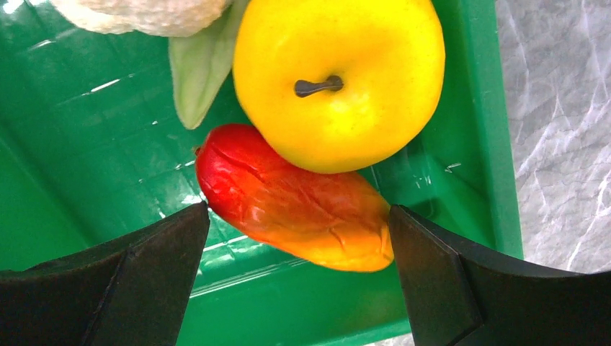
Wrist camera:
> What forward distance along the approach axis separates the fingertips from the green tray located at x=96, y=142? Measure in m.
0.041
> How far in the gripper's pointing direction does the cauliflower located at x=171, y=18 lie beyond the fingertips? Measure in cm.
1.7
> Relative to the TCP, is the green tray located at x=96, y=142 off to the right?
No.
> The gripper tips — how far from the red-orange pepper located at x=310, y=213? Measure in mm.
13
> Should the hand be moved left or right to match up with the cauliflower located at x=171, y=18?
left
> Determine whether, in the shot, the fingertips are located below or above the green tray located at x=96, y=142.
Below.
